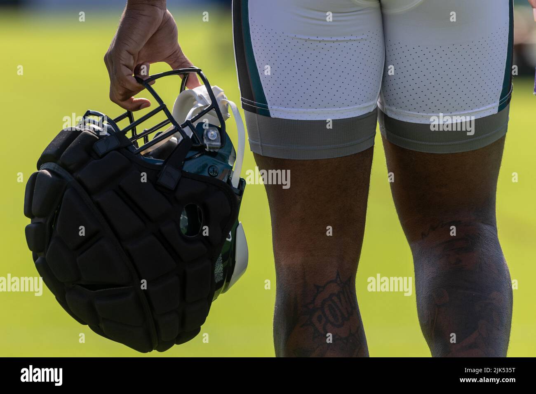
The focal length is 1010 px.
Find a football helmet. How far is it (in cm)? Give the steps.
Position in the image: (142, 217)
Edges: (103, 335), (191, 67)
Apparent size = √((191 − 103)² + (335 − 67)²) = 282 px
Real size ≈ 37.0 cm
Distance = focal length × real size ÷ apparent size = 1010 × 37.0 ÷ 282 = 132.5 cm
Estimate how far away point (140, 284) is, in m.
1.313
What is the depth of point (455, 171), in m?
1.429
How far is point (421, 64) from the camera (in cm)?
138.2
